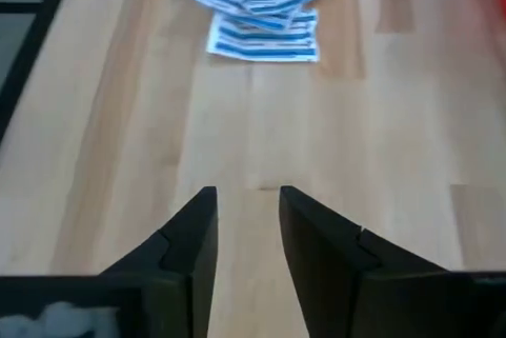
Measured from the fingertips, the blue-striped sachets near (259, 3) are 23.2cm away.
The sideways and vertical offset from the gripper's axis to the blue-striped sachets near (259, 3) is 1.9cm right and 6.7cm up.
